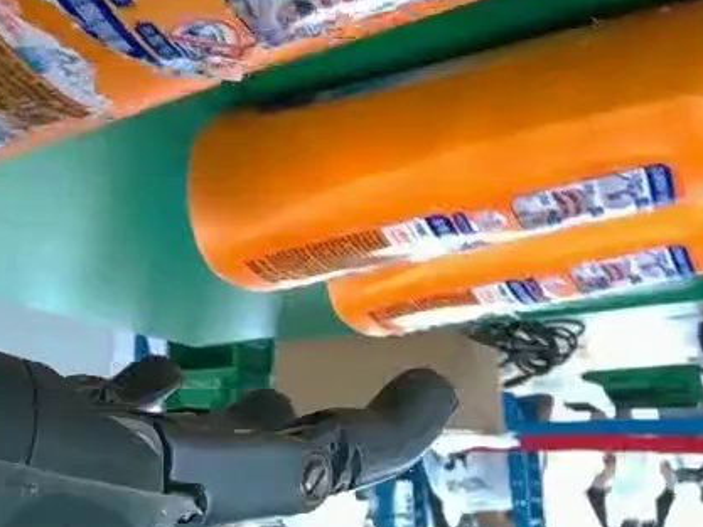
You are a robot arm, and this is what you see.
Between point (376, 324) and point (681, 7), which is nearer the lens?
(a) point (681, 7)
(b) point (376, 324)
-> (a) point (681, 7)
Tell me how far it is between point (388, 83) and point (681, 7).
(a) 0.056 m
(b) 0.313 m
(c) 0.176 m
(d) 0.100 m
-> (d) 0.100 m
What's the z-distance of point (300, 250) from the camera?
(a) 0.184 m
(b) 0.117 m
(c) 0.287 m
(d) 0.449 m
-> (c) 0.287 m
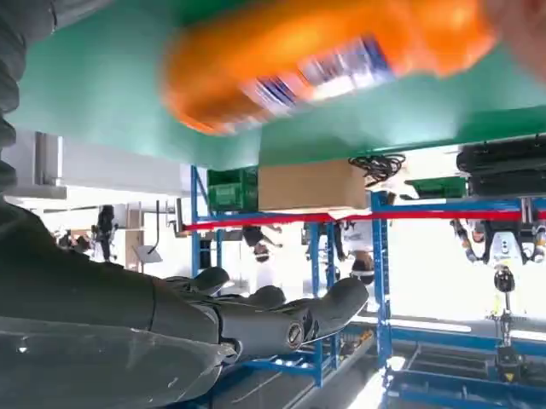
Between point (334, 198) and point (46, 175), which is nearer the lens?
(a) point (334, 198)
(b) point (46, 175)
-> (a) point (334, 198)
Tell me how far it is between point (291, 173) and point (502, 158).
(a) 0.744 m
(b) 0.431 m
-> (b) 0.431 m
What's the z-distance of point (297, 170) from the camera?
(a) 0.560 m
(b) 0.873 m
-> (b) 0.873 m
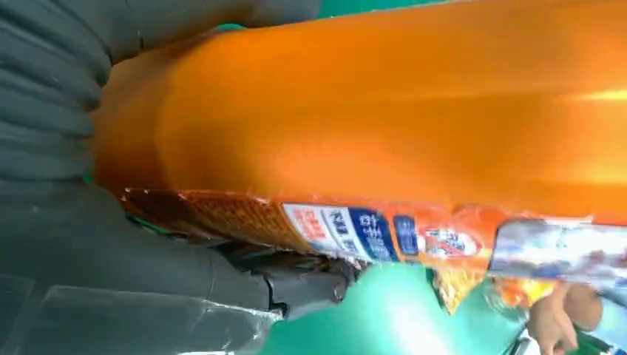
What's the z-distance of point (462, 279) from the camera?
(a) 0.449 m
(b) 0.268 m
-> (a) 0.449 m
